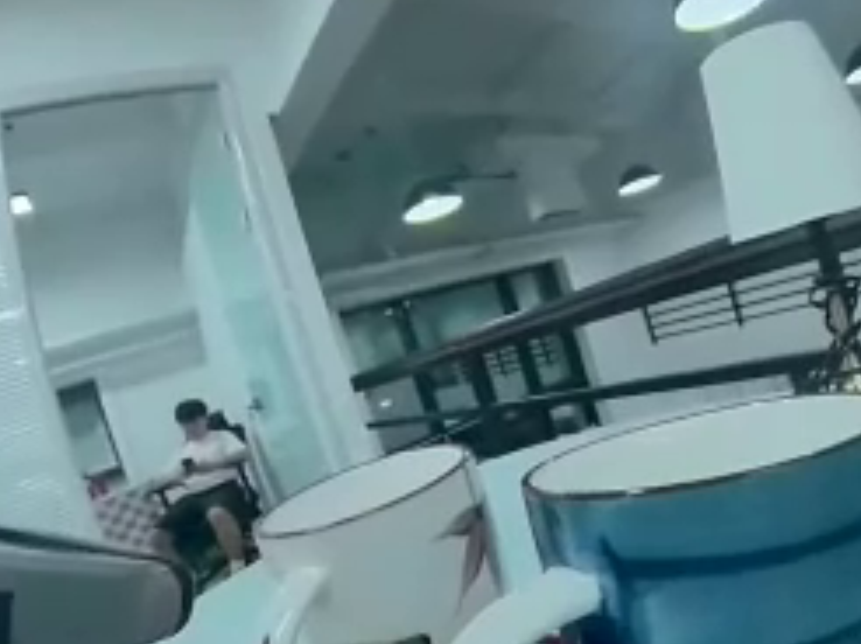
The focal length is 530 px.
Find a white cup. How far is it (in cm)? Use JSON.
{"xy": [379, 554], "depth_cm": 13.9}
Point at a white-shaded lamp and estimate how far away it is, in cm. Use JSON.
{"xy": [799, 155], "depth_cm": 36.9}
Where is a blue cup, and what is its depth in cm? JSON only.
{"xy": [736, 547], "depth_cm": 8.5}
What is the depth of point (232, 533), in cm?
287.0
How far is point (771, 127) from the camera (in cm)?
38.0
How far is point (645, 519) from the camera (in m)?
0.09
